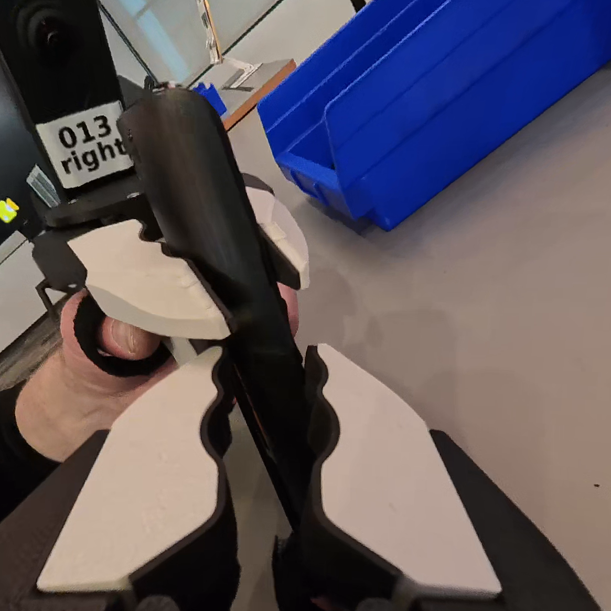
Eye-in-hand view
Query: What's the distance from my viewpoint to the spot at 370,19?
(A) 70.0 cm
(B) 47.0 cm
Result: B
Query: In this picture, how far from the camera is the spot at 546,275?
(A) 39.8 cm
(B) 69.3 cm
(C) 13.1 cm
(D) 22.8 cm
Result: D
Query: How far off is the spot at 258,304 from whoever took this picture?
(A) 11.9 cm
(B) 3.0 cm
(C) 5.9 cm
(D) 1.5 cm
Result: A
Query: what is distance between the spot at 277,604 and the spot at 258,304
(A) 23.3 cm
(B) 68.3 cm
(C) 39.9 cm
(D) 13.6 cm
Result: D
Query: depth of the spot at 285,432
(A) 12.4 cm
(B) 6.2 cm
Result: A
